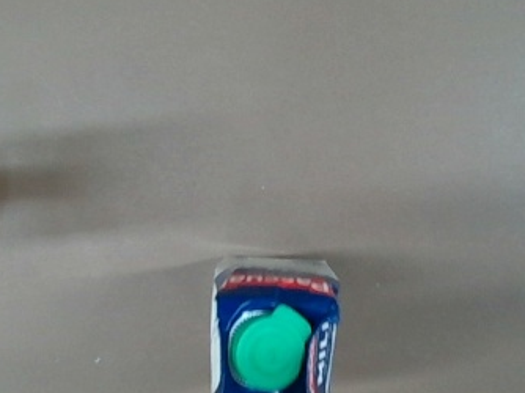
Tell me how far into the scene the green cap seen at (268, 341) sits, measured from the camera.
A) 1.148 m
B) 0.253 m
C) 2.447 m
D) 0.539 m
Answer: B) 0.253 m
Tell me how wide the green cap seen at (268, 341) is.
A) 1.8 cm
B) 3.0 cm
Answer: B) 3.0 cm
